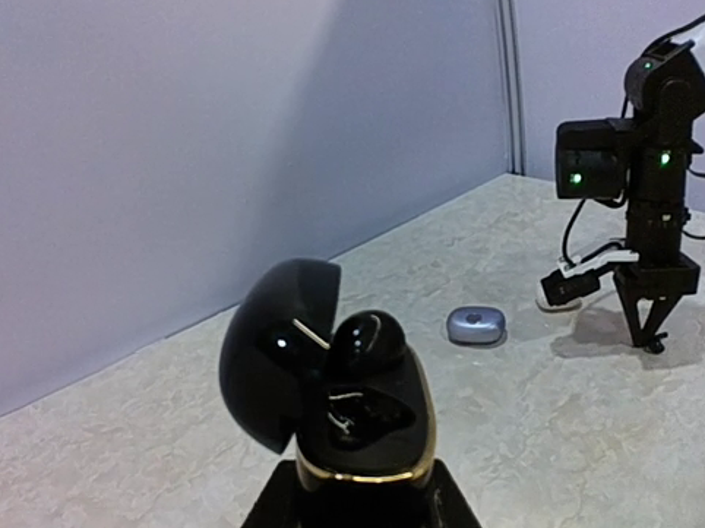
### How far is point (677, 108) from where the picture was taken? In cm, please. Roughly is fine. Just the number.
33

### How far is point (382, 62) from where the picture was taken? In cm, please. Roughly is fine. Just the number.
73

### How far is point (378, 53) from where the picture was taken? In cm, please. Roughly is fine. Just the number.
72

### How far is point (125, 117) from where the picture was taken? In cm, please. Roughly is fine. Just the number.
52

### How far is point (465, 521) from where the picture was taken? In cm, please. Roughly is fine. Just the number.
7

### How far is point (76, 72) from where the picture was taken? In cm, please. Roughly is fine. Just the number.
47

